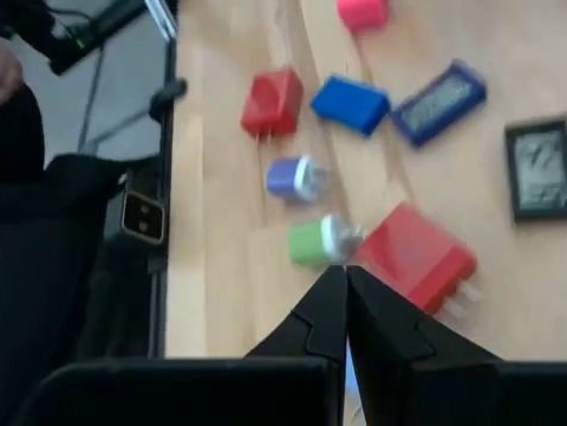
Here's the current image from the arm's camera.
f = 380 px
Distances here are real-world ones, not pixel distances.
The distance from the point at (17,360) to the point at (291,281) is 305 mm.
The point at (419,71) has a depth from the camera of 296 mm.
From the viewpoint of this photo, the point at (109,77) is 2572 mm away.
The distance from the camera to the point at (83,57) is 687 mm.
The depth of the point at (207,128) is 414 mm.
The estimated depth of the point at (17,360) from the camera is 392 mm.
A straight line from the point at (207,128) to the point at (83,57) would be 423 mm long.
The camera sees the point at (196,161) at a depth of 401 mm.
